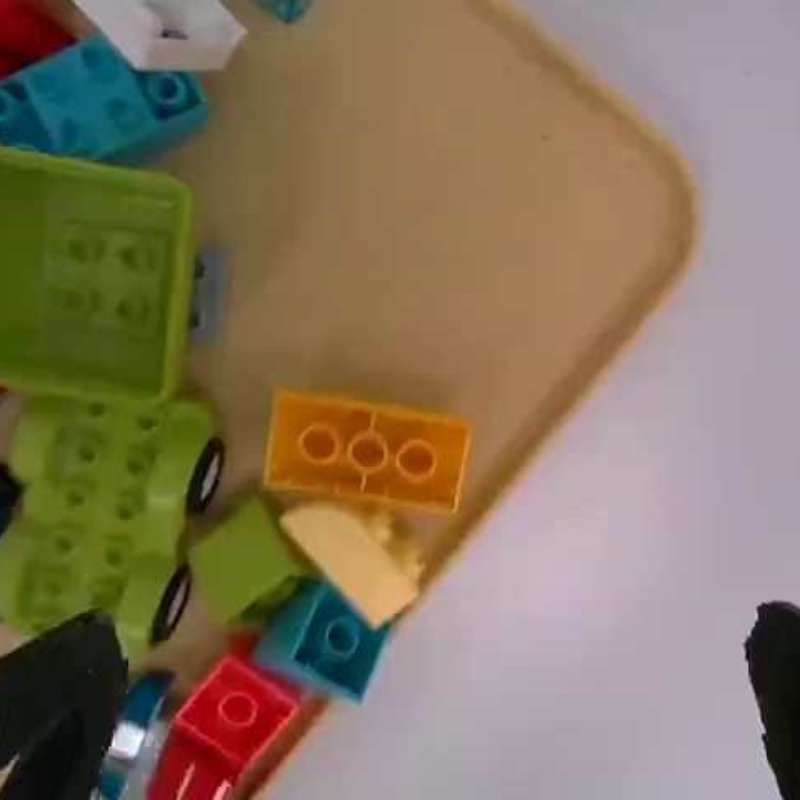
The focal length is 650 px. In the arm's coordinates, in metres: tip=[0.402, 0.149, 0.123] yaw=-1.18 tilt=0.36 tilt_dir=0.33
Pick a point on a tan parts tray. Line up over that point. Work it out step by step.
Tan parts tray: at (555, 99)
Going straight down, the gripper lands at: (429, 474)
Gap right in the image ≈ 0.044 m
Gap up in the image ≈ 0.128 m
Image right, in the arm's axes = (cos(yaw), sin(yaw)) = (cos(-1.18), sin(-1.18)) = (0.381, -0.925)
Image up, in the arm's axes = (-sin(yaw), cos(yaw)) = (0.925, 0.381)
Move = gap right × image right + gap up × image up = 0.044 × (0.381, -0.925) + 0.128 × (0.925, 0.381) = (0.135, 0.008) m
Goal = tip + move = (0.402, 0.149) + (0.135, 0.008) = (0.537, 0.157) m
Distance to move = √(0.135² + 0.008²) = 0.135 m
Lined up already (within 0.02 m)? 0.135 ≥ 0.02, so no
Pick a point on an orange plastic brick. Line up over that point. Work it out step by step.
Orange plastic brick: at (369, 452)
Going straight down, the gripper lands at: (429, 474)
Gap right in the image ≈ -0.020 m
Gap up in the image ≈ 0.008 m
Image right, in the arm's axes = (cos(yaw), sin(yaw)) = (cos(-1.18), sin(-1.18)) = (0.381, -0.925)
Image up, in the arm's axes = (-sin(yaw), cos(yaw)) = (0.925, 0.381)
Move = gap right × image right + gap up × image up = -0.020 × (0.381, -0.925) + 0.008 × (0.925, 0.381) = (0.000, 0.022) m
Goal = tip + move = (0.402, 0.149) + (0.000, 0.022) = (0.402, 0.171) m
Distance to move = √(0.000² + 0.022²) = 0.022 m
Lined up already (within 0.02 m)? 0.022 ≥ 0.02, so no
